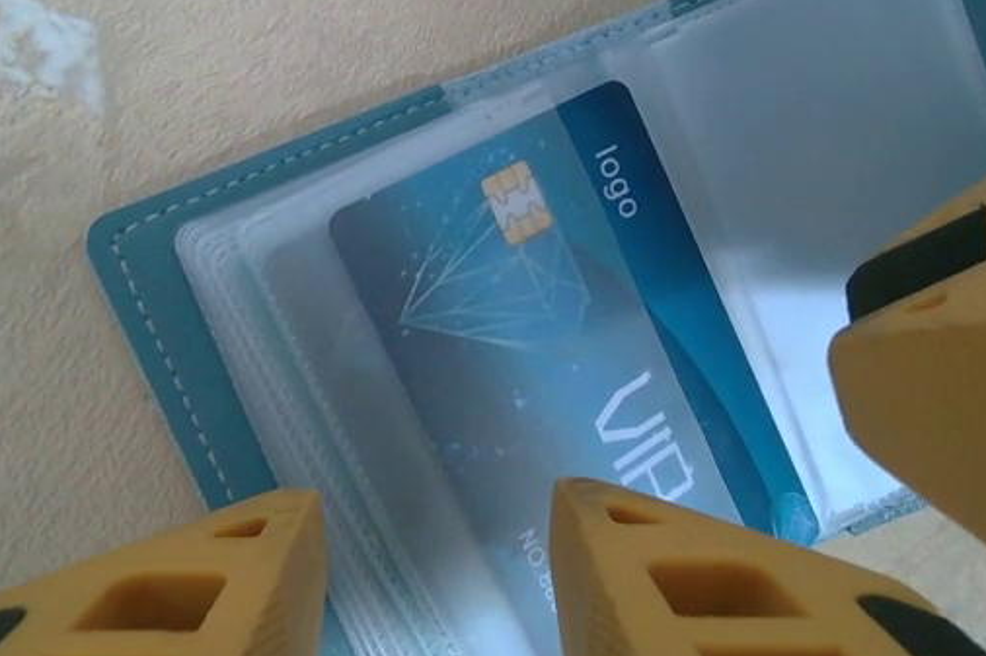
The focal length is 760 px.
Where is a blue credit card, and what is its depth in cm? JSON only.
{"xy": [530, 273], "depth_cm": 11.6}
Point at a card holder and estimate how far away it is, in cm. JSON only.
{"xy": [819, 92], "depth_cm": 14.2}
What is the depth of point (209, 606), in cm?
7.2
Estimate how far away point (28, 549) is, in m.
0.103
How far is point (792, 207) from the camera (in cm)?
14.1
